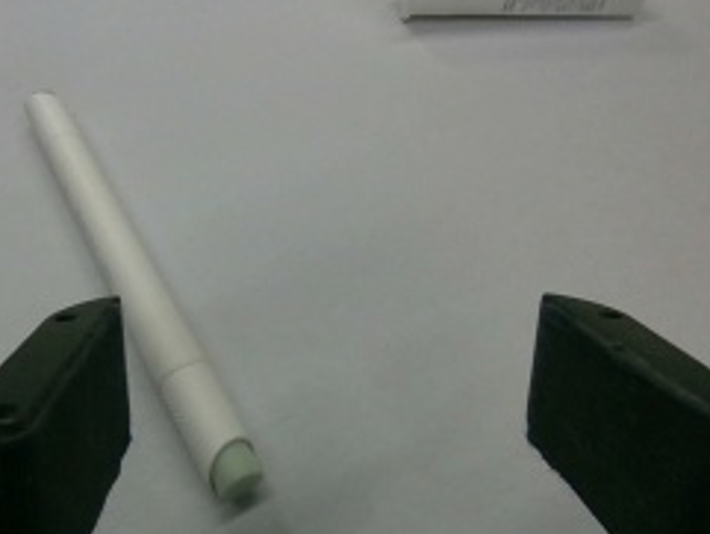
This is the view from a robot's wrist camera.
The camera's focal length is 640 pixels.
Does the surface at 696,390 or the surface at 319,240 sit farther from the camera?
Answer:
surface at 319,240
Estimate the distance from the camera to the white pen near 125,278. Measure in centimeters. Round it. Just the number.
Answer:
16
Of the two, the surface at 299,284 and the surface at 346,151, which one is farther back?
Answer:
surface at 346,151
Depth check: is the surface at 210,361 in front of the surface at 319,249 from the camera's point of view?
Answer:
yes
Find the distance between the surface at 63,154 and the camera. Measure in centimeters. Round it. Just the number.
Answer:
19
